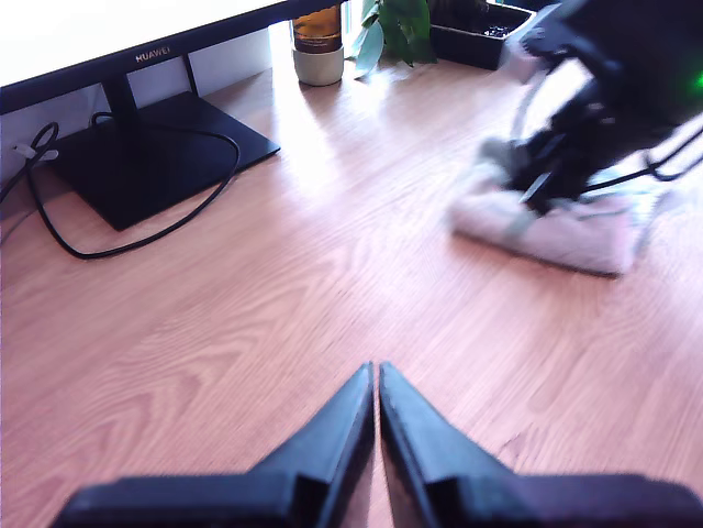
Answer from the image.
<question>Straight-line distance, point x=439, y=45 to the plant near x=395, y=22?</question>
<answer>7.1 centimeters</answer>
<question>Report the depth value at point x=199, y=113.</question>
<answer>55.8 centimeters</answer>
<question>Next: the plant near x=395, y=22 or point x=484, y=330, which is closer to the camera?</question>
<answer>point x=484, y=330</answer>
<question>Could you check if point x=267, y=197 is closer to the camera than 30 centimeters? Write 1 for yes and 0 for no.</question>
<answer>0</answer>
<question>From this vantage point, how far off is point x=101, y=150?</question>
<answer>50.1 centimeters</answer>
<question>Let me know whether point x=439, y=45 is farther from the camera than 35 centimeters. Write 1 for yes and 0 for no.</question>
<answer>1</answer>
